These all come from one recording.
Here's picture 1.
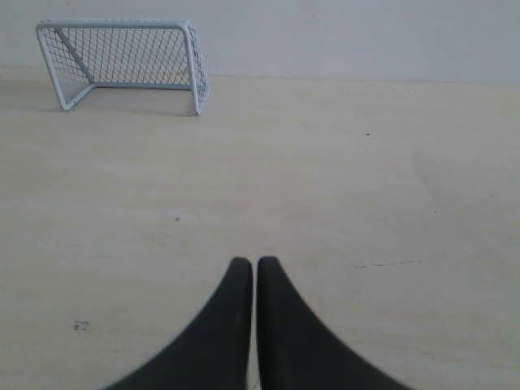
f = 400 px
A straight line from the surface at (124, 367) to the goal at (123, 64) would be 52.4cm long.
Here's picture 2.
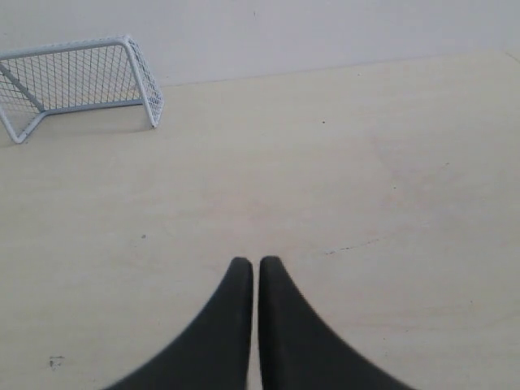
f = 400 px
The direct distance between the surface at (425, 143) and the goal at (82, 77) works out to 52.0cm.
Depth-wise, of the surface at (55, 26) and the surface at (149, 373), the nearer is the surface at (149, 373).
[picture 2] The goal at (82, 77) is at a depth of 64.4cm.
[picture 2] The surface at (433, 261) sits 32.7cm from the camera.
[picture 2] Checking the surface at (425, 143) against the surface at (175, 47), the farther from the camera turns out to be the surface at (175, 47).
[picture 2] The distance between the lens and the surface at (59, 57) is 61.4cm.
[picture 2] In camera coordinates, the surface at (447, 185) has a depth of 40.0cm.
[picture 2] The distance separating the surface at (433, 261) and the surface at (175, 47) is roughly 49.5cm.
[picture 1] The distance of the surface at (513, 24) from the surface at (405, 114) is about 21.2cm.
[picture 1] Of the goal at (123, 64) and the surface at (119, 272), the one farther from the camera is the goal at (123, 64).
